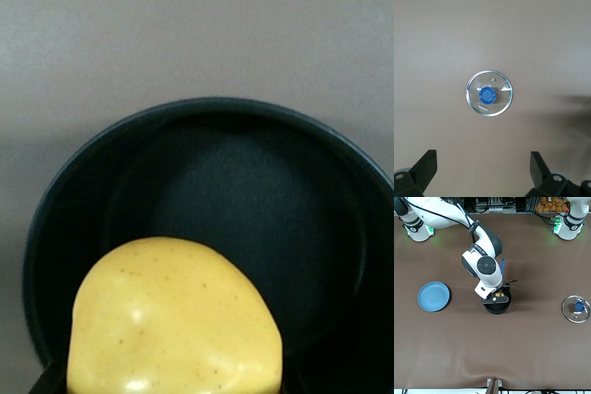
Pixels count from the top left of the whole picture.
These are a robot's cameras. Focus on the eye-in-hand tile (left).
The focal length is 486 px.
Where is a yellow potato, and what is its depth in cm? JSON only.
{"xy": [174, 361], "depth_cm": 12.9}
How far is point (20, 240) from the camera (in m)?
0.31
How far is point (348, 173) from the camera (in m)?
0.26
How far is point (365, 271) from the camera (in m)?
0.27
